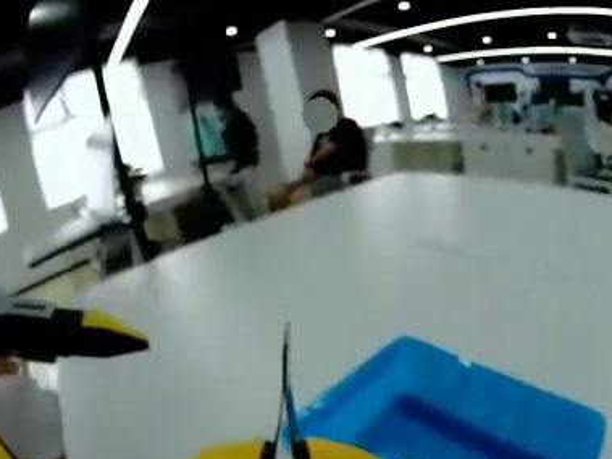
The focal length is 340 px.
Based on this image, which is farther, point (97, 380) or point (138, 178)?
point (138, 178)

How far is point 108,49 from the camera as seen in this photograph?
312.9cm

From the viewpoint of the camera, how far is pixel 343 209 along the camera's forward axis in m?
0.858

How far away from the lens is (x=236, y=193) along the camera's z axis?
235.8 centimetres

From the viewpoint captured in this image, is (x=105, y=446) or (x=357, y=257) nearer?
(x=105, y=446)

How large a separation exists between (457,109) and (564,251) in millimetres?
6313

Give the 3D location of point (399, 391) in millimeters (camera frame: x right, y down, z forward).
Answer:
(74, 122, 235)

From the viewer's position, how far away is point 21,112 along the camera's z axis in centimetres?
273.1

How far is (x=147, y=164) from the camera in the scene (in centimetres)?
374.0

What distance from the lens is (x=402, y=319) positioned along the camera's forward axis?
0.356 m

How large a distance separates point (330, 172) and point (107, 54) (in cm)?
309.9

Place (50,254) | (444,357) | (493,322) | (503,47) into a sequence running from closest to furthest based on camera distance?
(444,357), (493,322), (50,254), (503,47)

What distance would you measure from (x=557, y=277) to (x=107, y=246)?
2200 mm

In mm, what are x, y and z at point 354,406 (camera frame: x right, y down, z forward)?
(35, 119, 209)

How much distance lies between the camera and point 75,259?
10.863ft

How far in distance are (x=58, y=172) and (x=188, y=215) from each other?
6.592 feet

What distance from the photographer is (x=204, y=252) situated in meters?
0.707

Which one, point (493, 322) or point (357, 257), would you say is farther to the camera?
point (357, 257)

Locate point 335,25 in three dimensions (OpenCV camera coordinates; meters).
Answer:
(0.432, -2.779, 4.025)

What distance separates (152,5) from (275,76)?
5.790 ft

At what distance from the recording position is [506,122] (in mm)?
4367

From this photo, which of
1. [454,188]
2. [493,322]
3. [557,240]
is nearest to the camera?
[493,322]

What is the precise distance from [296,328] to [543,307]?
291 millimetres
